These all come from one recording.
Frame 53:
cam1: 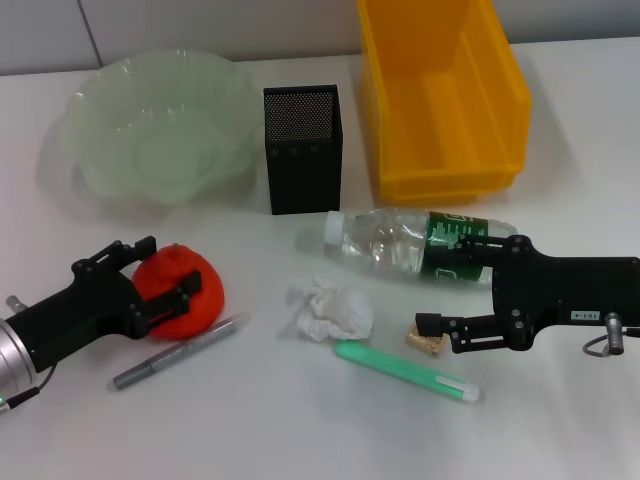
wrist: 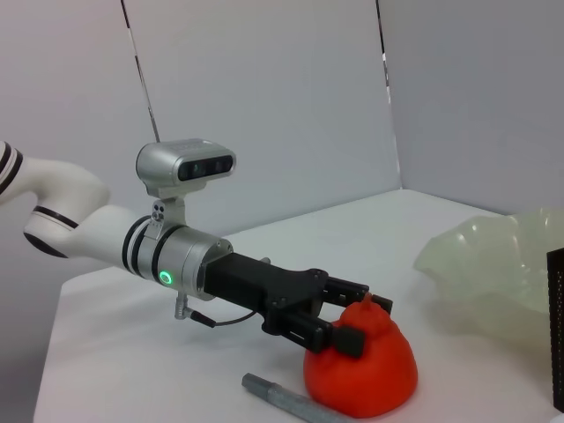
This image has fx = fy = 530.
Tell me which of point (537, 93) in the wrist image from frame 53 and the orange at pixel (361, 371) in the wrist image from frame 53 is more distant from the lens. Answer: point (537, 93) in the wrist image from frame 53
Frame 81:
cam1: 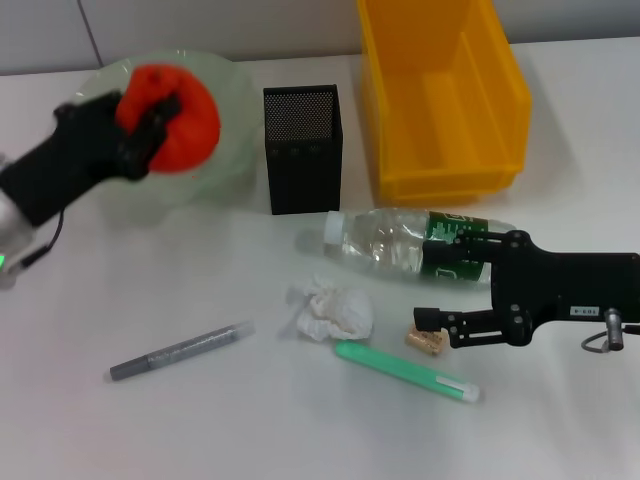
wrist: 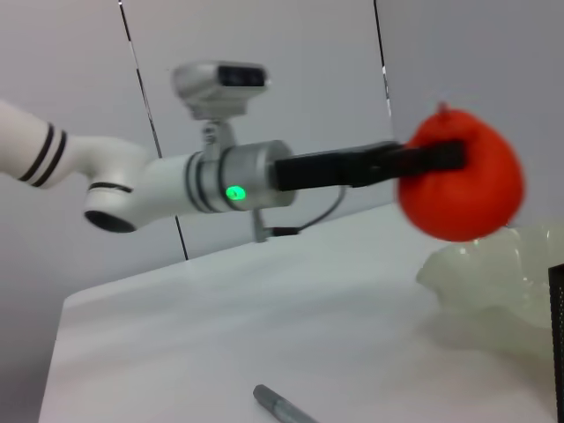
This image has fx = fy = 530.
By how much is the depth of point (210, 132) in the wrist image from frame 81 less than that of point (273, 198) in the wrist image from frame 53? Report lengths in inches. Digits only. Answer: 17.4
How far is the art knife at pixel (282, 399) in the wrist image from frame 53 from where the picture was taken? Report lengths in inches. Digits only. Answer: 15.8
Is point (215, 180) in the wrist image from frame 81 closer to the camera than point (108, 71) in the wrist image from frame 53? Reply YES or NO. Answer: YES
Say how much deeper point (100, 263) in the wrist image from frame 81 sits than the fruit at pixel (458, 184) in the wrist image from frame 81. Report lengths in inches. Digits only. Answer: 18.2
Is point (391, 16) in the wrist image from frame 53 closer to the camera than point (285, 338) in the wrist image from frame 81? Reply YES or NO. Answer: NO
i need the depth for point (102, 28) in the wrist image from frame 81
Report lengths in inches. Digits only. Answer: 30.1
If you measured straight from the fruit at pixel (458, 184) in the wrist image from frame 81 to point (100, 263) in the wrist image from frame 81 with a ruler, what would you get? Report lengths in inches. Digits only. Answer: 24.6
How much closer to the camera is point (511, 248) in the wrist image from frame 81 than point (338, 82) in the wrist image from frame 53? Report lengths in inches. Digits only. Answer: 13.2
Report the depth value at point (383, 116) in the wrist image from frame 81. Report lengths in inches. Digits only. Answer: 36.4
